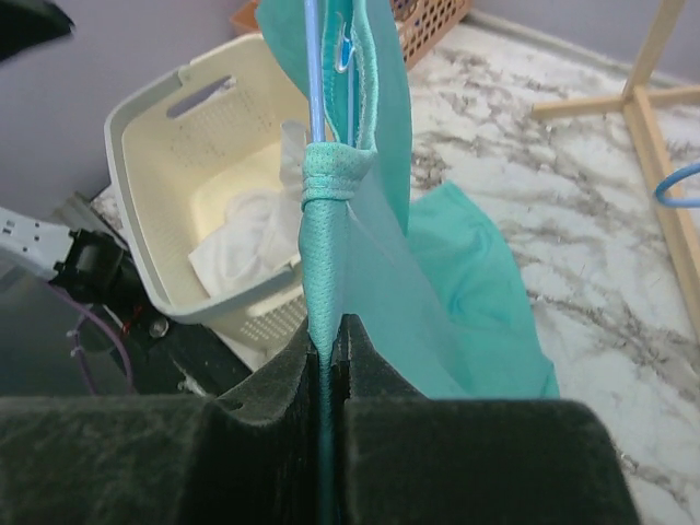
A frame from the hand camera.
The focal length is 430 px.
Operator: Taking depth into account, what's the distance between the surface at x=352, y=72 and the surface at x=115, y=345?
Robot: Roughly 62 centimetres
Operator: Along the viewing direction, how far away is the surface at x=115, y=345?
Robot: Roughly 64 centimetres
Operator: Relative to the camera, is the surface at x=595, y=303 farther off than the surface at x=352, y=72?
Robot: Yes
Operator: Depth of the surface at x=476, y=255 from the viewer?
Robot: Roughly 56 centimetres
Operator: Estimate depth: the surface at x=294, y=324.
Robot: Roughly 54 centimetres
